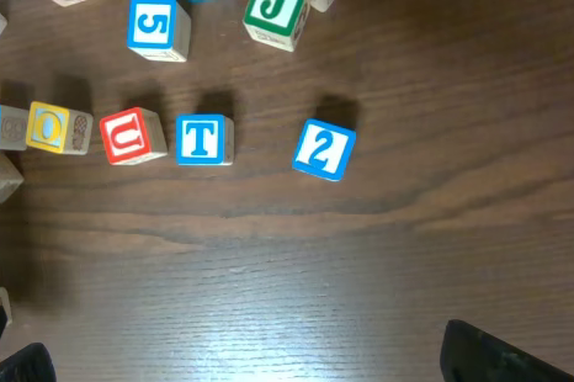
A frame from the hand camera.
If the red-edged block @ (132, 131) and the green-framed cube @ (266, 25) swapped places, which way would the green-framed cube @ (266, 25) have to move across the image, right or left? left
Which side of the red-edged block @ (132, 131), left or right from the camera's view, is farther from the green-framed cube @ (266, 25) for a hand to reach in? left
